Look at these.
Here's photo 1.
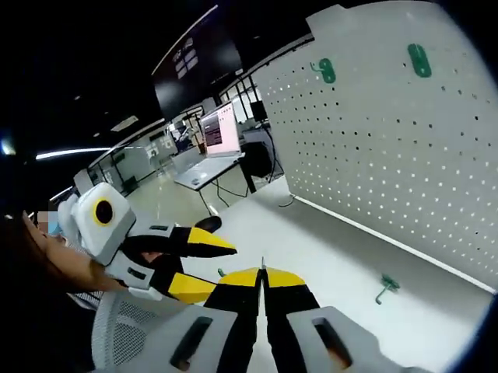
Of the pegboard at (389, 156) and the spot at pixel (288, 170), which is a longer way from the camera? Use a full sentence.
Between the spot at pixel (288, 170) and the pegboard at (389, 156), the one that lies farther from the camera is the spot at pixel (288, 170).

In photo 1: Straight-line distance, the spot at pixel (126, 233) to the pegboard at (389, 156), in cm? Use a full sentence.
Between the spot at pixel (126, 233) and the pegboard at (389, 156), the distance is 36.2 centimetres.

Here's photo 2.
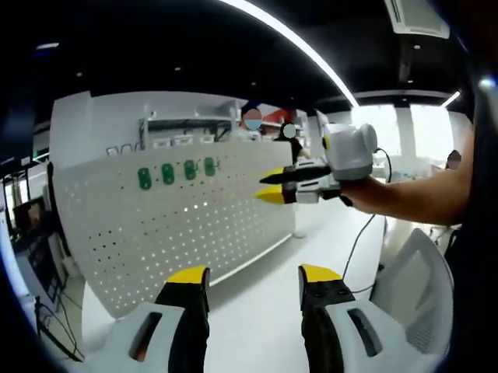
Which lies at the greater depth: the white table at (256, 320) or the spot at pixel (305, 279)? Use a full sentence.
Checking the white table at (256, 320) against the spot at pixel (305, 279), the farther from the camera turns out to be the white table at (256, 320).

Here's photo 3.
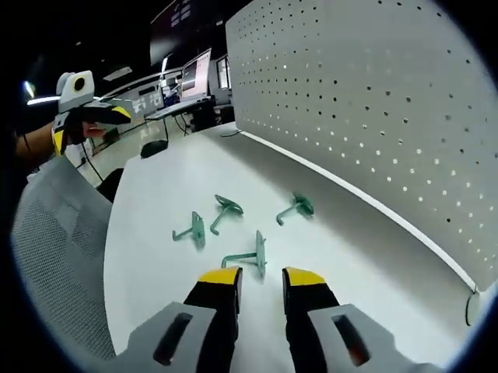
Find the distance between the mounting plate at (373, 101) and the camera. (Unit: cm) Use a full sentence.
The distance from the camera to the mounting plate at (373, 101) is 13.7 centimetres.

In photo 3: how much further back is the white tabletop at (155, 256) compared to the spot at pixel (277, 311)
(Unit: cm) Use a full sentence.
The difference in camera distance, the white tabletop at (155, 256) minus the spot at pixel (277, 311), is 4.5 centimetres.

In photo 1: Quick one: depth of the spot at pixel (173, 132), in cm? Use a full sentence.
The z-distance from the camera to the spot at pixel (173, 132) is 475.7 centimetres.

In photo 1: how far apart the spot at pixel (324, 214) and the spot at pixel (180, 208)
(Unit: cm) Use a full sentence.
The spot at pixel (324, 214) and the spot at pixel (180, 208) are 281.8 centimetres apart.

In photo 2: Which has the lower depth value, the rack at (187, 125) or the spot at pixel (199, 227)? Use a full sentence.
Comparing the rack at (187, 125) with the spot at pixel (199, 227), the nearer to the camera is the spot at pixel (199, 227).

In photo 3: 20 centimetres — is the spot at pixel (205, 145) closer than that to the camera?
No.

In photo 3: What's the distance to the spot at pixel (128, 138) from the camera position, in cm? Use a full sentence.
The camera sees the spot at pixel (128, 138) at a depth of 396.8 centimetres.

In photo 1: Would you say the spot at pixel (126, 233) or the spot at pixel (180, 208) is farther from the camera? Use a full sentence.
Comparing how far the spot at pixel (126, 233) and the spot at pixel (180, 208) are from the camera, the farther is the spot at pixel (180, 208).

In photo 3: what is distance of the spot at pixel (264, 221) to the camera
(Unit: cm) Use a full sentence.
The depth of the spot at pixel (264, 221) is 19.2 centimetres.

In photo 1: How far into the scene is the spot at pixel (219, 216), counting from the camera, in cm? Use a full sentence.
The spot at pixel (219, 216) has a depth from the camera of 53.8 centimetres.

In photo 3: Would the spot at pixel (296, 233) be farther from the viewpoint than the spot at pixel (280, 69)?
No.

